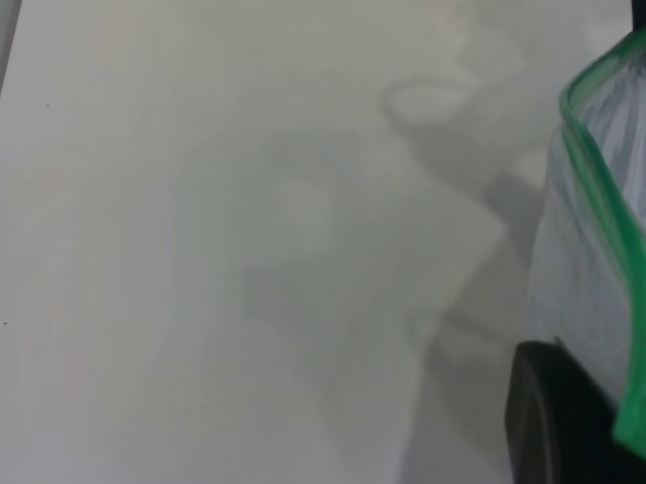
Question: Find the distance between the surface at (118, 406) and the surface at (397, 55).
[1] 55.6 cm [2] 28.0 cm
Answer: [2] 28.0 cm

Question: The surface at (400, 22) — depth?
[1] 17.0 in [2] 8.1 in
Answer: [1] 17.0 in

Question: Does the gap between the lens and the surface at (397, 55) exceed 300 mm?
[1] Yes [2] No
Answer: [1] Yes

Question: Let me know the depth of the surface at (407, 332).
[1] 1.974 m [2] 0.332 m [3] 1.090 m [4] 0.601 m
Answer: [2] 0.332 m

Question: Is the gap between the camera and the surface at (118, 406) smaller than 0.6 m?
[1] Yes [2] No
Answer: [1] Yes

